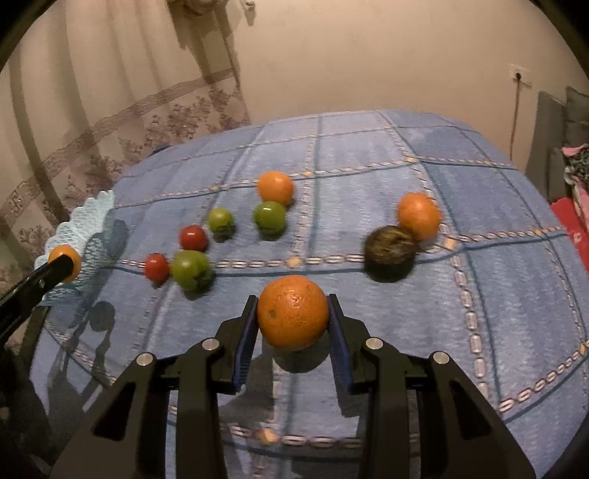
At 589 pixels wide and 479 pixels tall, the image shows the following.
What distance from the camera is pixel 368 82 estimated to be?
32.02 inches

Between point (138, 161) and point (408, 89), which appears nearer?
point (138, 161)

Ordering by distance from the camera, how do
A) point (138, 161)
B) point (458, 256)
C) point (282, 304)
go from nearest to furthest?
point (282, 304) → point (458, 256) → point (138, 161)

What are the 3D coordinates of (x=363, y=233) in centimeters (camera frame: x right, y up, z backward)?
(5.9, 0.8, -18.3)

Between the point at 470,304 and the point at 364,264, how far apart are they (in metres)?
0.085

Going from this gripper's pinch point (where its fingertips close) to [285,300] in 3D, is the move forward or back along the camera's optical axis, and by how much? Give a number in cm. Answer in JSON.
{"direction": "back", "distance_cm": 2.9}

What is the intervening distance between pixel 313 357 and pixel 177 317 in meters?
0.114

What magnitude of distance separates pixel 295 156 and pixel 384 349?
11.24 inches

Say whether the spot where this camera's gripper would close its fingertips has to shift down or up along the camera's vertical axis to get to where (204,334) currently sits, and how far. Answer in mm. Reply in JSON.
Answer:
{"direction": "down", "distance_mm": 31}

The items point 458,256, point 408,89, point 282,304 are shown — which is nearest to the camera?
point 282,304

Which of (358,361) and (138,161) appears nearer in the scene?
(358,361)

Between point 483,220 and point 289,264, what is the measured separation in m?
0.183

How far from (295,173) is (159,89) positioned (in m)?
0.665

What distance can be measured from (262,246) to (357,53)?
1.051 metres

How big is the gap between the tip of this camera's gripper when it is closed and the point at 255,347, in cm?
4.1

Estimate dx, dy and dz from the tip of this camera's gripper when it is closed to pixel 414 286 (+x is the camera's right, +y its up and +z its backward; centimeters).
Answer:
(8.3, 0.7, -0.9)

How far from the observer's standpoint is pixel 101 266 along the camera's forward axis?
0.225m

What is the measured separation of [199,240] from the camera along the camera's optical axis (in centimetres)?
20.1

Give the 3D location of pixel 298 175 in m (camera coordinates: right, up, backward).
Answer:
(0.007, 0.082, -0.265)

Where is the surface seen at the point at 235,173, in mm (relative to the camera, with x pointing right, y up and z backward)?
(-81, 99, -305)

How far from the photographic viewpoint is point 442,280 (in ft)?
0.439

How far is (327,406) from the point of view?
0.102 m

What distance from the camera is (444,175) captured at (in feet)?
0.664

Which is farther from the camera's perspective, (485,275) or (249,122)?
(249,122)

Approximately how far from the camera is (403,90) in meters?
0.787

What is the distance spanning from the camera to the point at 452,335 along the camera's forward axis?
10.6 cm

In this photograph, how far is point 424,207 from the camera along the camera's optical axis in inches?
5.68
